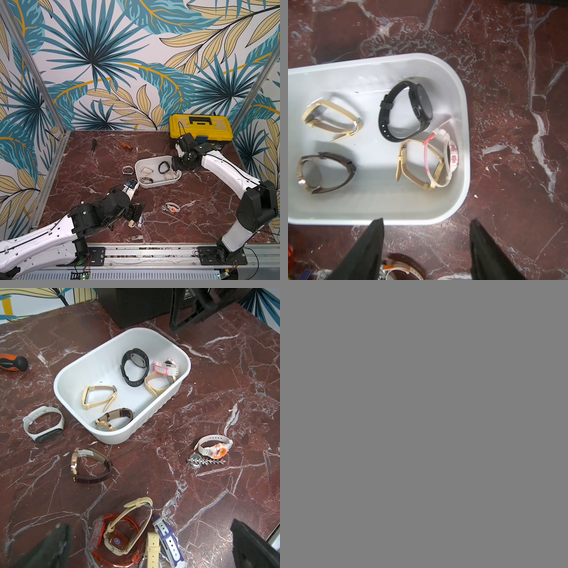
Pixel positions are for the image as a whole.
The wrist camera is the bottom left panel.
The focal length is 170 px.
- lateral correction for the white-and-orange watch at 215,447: right
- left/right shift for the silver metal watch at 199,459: 8.9 centimetres to the right
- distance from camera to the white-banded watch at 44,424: 31.9 centimetres
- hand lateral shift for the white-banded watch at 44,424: 20.5 centimetres to the left
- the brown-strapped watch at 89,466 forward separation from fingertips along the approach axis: 17.7 centimetres
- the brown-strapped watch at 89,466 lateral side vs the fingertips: left
